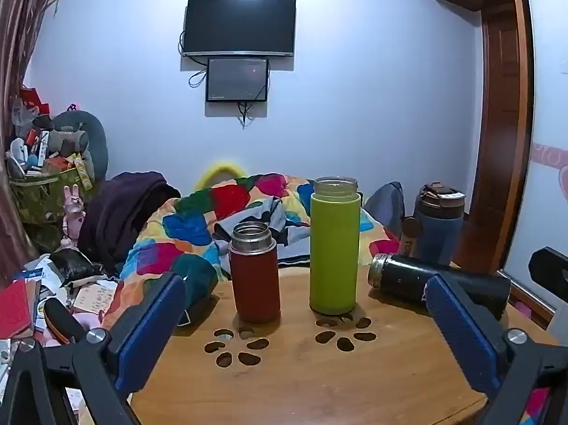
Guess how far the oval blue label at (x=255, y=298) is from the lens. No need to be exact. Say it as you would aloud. Oval blue label not visible.
How far is the black cup at (x=406, y=273) from where the picture was taken? No need to be exact. Say it as you would aloud. Three hundred seventy-four millimetres.
Where in the image can you see the red cup? (x=256, y=272)
Teleop here, how wide is the taller green cup so I can set the jaws? No need to be exact. Say it as you would aloud. Sixty-one millimetres.
Where in the image can you see the colourful quilt? (x=212, y=222)
